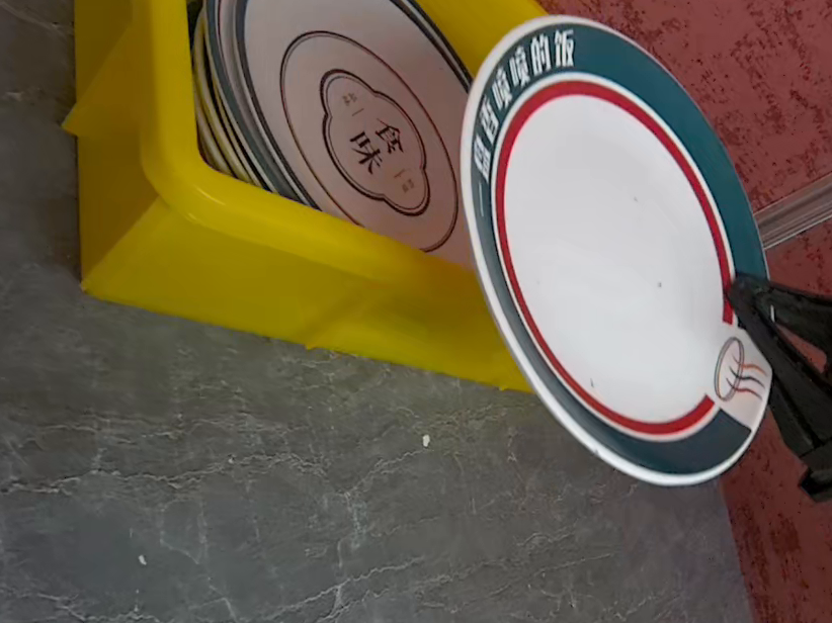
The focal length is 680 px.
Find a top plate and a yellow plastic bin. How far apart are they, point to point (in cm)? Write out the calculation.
Top plate: at (615, 235), depth ≈ 29.8 cm
Yellow plastic bin: at (196, 227), depth ≈ 22.8 cm
Difference in the image plane ≈ 15.1 cm
Depth difference = 29.8 − 22.8 = 7.0 cm
Total distance = √(difference in the image plane² + depth difference²) = √(15.1² + 7.0²) = 16.6 cm
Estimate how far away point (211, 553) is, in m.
0.278
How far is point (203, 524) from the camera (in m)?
0.280
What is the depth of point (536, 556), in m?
0.450
